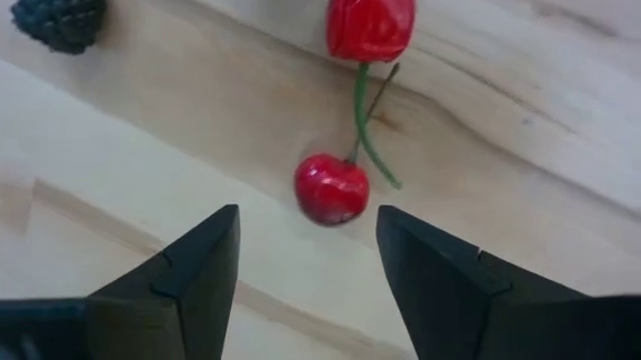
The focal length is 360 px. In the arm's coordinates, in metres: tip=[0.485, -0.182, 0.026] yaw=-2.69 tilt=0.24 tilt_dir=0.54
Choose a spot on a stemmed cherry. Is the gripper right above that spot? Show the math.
Stemmed cherry: at (332, 187)
Where the gripper would land: (321, 212)
Gap right in the image: about 0.003 m
Gap up in the image: about 0.010 m
Image right, in the arm's axes = (cos(yaw), sin(yaw)) = (cos(-2.69), sin(-2.69)) = (-0.900, -0.436)
Image up, in the arm's axes = (-sin(yaw), cos(yaw)) = (0.436, -0.900)
Move = gap right * image right + gap up * image up = 0.003 * (-0.900, -0.436) + 0.010 * (0.436, -0.900) = (0.002, -0.010) m
New position = tip + move = (0.485, -0.182) + (0.002, -0.010) = (0.487, -0.192) m
Distance to move = sqrt(0.002^2 + (-0.010)^2) = 0.010 m
Lined up (within 0.02 m)? 0.010 < 0.02, so yes
